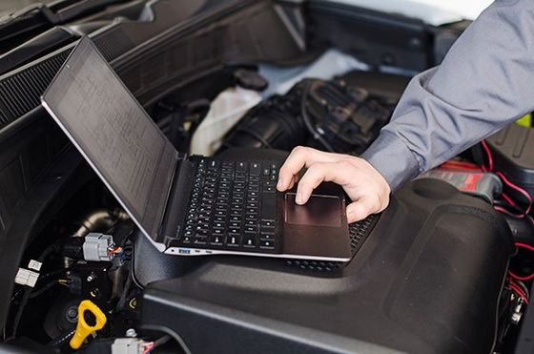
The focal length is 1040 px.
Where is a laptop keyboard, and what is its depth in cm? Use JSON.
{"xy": [232, 206], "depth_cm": 125.5}
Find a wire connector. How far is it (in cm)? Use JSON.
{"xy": [98, 247], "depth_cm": 122.1}
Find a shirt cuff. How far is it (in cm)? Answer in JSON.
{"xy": [392, 159], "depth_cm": 135.1}
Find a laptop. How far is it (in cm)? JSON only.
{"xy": [187, 180], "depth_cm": 131.4}
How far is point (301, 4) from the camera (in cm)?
193.5
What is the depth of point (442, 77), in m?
1.38
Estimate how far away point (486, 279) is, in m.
1.25
